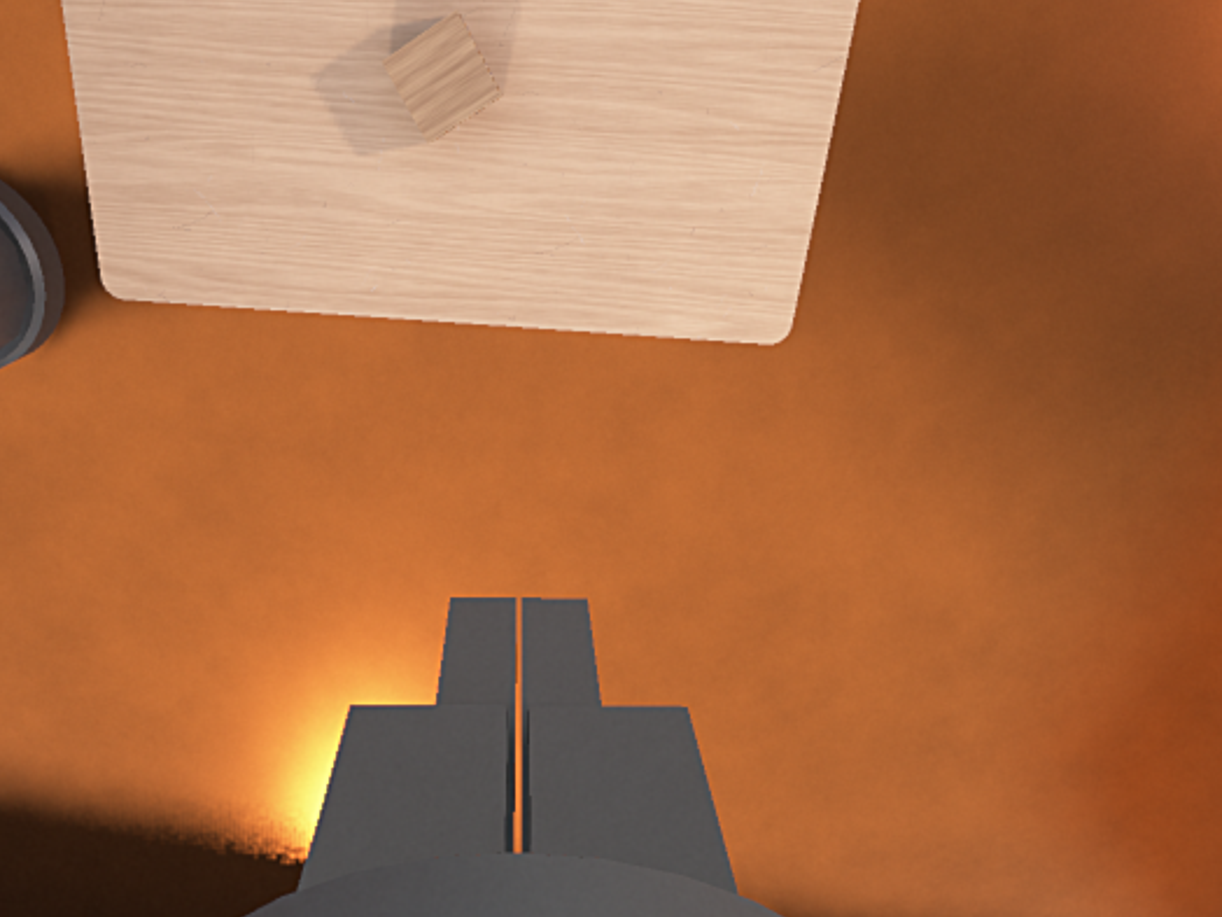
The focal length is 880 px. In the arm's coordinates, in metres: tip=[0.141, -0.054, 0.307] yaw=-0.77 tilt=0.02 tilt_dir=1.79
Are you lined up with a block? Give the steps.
Block: at (441, 78)
Where the gripper would land: (528, 305)
Offset right in the image: about -0.034 m
Offset up in the image: about 0.091 m
Image right, in the arm's axes = (cos(yaw), sin(yaw)) = (cos(-0.77), sin(-0.77)) = (0.718, -0.696)
Image up, in the arm's axes = (-sin(yaw), cos(yaw)) = (0.696, 0.718)
Move = offset right * image right + offset up * image up = -0.034 * (0.718, -0.696) + 0.091 * (0.696, 0.718) = (0.039, 0.089) m
Goal = tip + move = (0.141, -0.054) + (0.039, 0.089) = (0.180, 0.035) m
Length of the move = sqrt(0.039^2 + 0.089^2) = 0.097 m
Lined up (within 0.02 m)? 0.097 >= 0.02, so no
